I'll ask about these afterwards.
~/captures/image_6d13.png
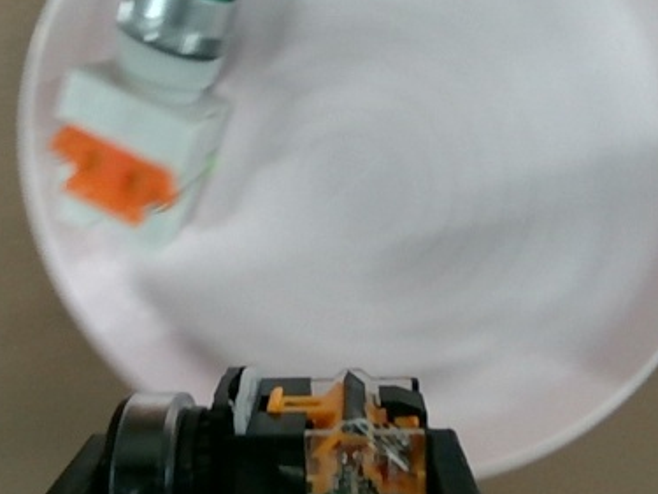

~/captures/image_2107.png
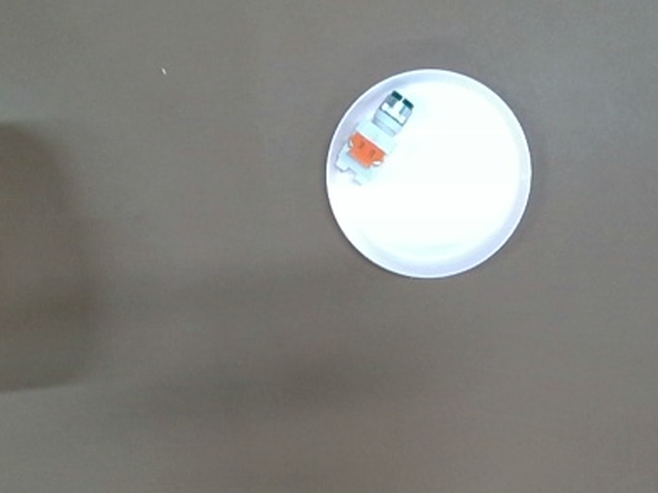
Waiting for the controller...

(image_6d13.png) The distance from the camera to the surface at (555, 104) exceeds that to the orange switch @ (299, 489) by 3.8 centimetres.
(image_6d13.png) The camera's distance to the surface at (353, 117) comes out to 18.6 centimetres.
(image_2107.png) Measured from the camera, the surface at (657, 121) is 57.3 centimetres away.
